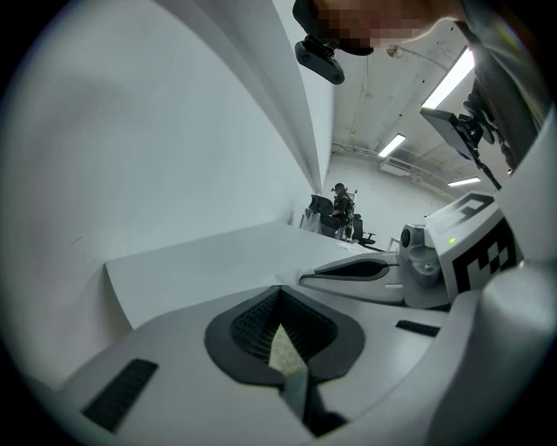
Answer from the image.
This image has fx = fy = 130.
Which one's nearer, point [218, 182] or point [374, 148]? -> point [218, 182]
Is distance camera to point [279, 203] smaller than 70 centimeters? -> no
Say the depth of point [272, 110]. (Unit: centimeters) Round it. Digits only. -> 56
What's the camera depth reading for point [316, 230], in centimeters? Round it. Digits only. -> 130
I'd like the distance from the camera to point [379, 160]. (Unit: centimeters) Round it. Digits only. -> 313
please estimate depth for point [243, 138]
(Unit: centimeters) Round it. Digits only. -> 45
